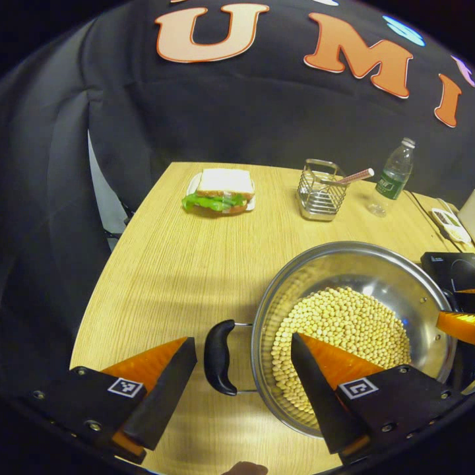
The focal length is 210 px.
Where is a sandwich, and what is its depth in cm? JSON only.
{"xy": [223, 193], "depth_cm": 36.3}
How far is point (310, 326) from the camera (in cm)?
22.2
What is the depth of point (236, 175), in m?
0.422
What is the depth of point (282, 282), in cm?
20.0
